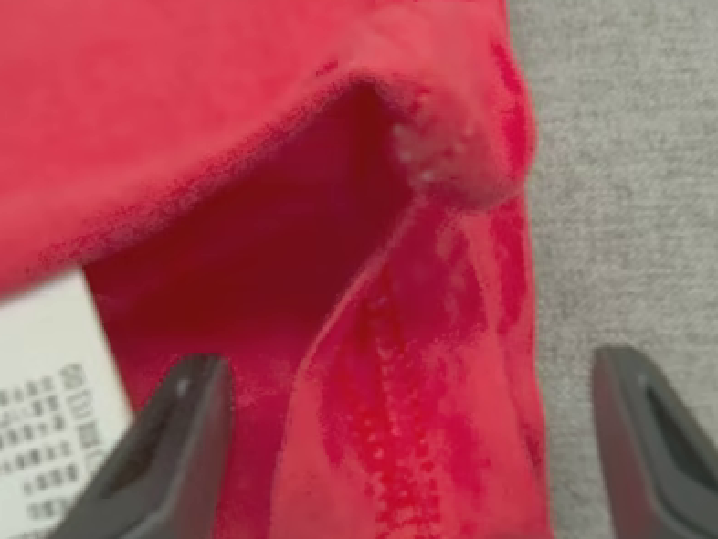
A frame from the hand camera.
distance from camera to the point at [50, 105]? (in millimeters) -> Maybe 165 millimetres.
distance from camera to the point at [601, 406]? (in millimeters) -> Maybe 97 millimetres.
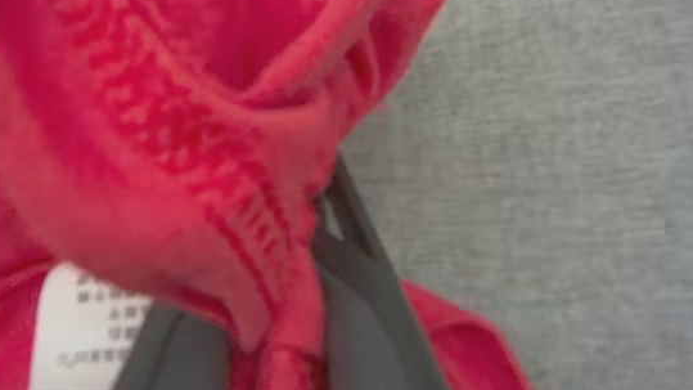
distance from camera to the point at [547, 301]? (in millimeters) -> Maybe 112 millimetres.
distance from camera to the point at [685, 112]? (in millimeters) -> Maybe 119 millimetres.
